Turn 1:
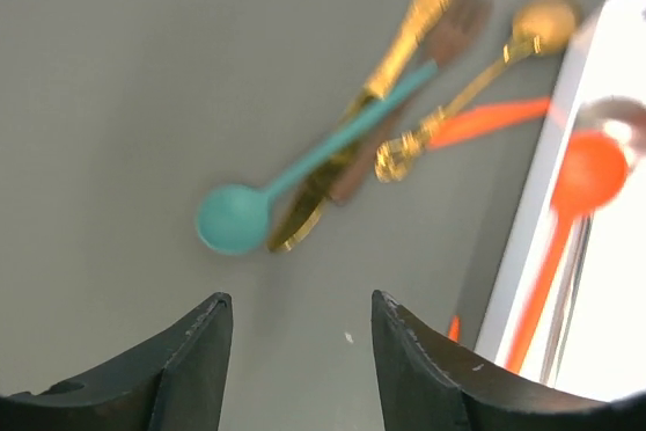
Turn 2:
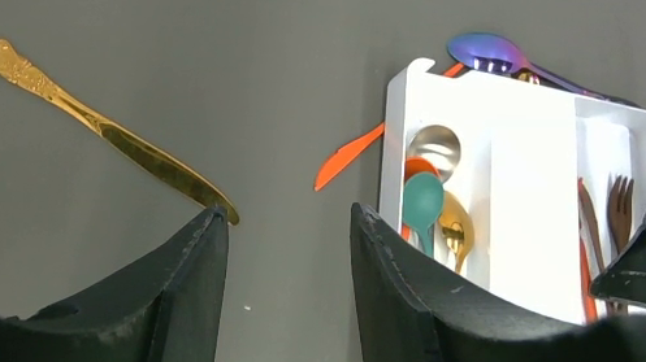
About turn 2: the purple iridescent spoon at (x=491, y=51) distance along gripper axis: 29 centimeters
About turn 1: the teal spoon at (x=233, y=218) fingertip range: 14 centimeters
